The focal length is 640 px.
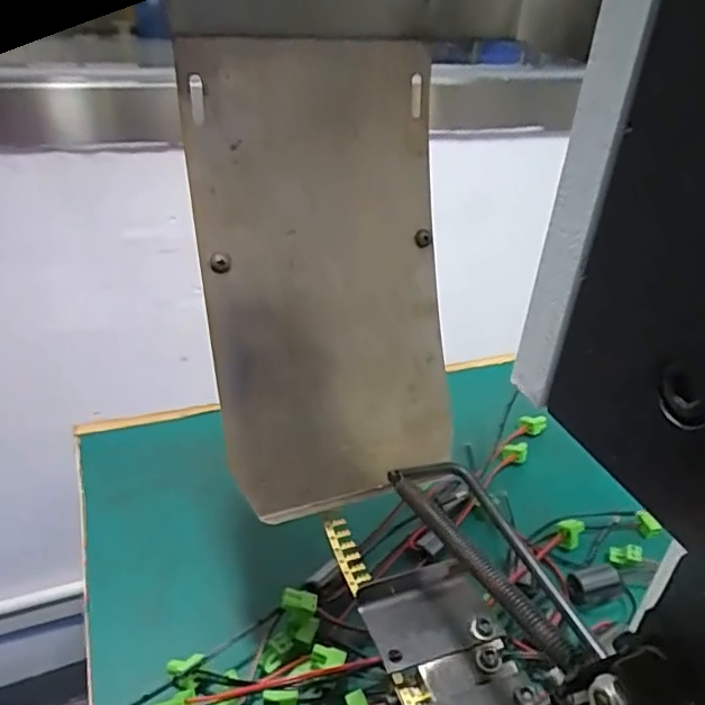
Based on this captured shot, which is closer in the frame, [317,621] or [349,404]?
[349,404]

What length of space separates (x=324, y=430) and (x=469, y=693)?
0.134 metres

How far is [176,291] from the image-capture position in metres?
0.772

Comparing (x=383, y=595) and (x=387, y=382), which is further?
(x=387, y=382)

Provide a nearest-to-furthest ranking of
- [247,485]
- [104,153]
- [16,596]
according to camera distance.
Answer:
[247,485] → [104,153] → [16,596]

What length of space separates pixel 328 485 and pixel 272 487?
0.091 ft

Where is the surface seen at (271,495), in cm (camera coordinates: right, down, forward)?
(-3.8, 6.6, 29.7)

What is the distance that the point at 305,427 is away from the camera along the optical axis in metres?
0.316

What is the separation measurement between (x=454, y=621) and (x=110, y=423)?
1.126ft

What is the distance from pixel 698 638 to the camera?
0.491 feet

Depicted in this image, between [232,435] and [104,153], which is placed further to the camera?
[104,153]

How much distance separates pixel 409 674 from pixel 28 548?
2.761 ft

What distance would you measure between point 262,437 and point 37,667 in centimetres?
94.7

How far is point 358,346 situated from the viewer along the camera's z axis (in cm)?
33.2

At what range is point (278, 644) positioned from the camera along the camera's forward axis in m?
0.350

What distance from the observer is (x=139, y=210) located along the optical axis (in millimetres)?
704

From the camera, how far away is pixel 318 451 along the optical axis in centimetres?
31.4

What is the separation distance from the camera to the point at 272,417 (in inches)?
12.16

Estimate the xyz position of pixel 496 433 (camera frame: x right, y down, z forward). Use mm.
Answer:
(114, 65, 508)

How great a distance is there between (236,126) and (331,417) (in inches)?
5.80

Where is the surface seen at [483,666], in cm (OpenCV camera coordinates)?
(4.9, 11.7, 23.8)

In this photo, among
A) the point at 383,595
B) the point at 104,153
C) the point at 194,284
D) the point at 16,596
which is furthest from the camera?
the point at 16,596

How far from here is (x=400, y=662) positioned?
0.775 ft
